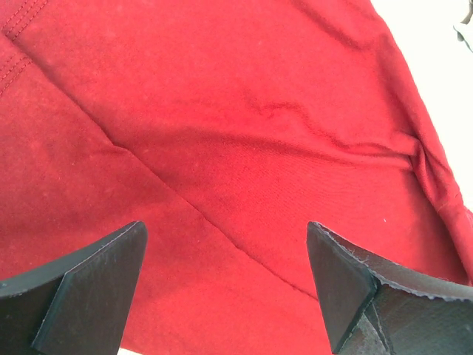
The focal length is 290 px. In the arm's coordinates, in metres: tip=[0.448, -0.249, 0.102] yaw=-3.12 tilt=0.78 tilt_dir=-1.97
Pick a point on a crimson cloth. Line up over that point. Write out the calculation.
Crimson cloth: pixel (227, 123)
Spot straight below the gripper: (188, 196)
Gap right in the picture ~ 0.031 m
Gap up in the picture ~ 0.056 m
Picture right, in the arm's axes = (cos(yaw), sin(yaw)) = (cos(-3.12), sin(-3.12)) = (-1.000, -0.022)
Picture up, in the arm's axes = (-sin(yaw), cos(yaw)) = (0.022, -1.000)
Move = gap right * picture right + gap up * picture up = 0.031 * (-1.000, -0.022) + 0.056 * (0.022, -1.000) = (-0.030, -0.057) m
Goal = tip + move = (0.448, -0.249) + (-0.030, -0.057) = (0.418, -0.306) m
Length of the move = sqrt((-0.030)**2 + (-0.057)**2) = 0.064 m
Lined up to begin with (within 0.02 m)? 0.064 >= 0.02, so no
